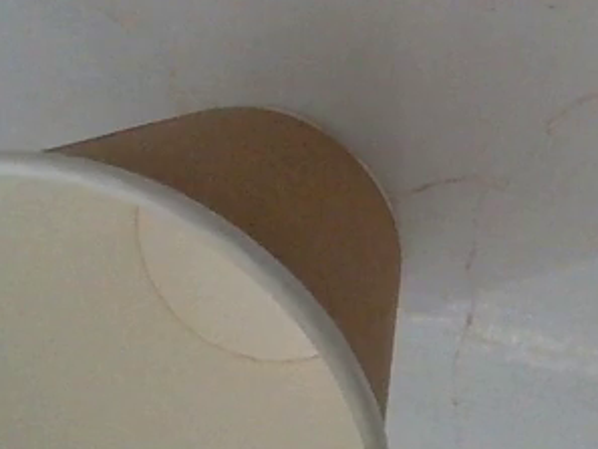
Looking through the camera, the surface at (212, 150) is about 121 mm away.
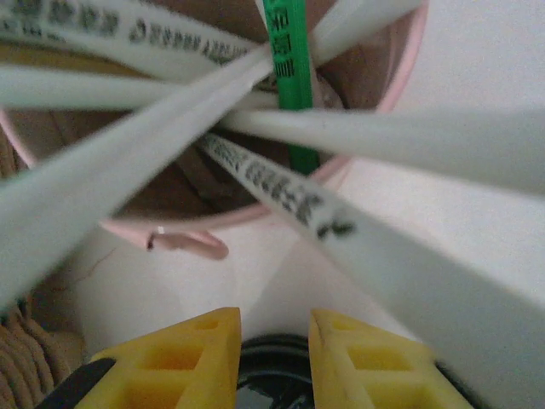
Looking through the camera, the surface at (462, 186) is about 166 mm away.
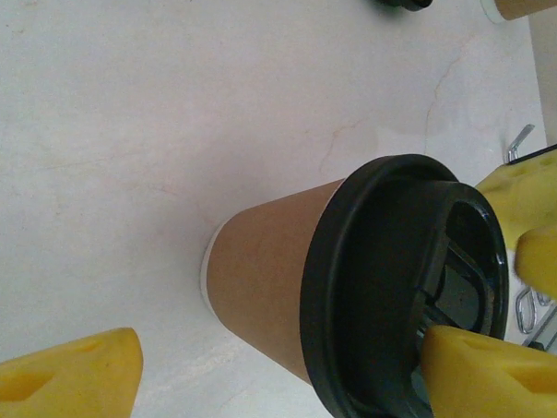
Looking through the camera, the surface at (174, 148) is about 168 mm away.
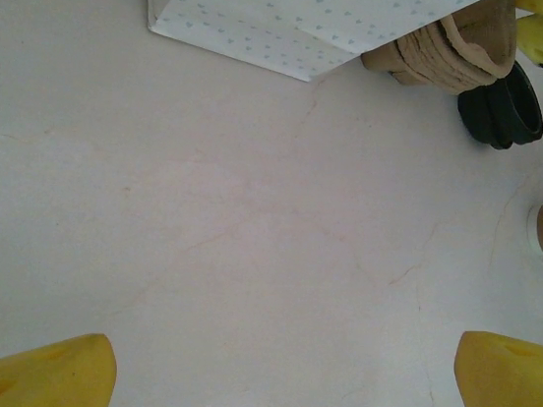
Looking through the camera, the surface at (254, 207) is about 236 mm away.
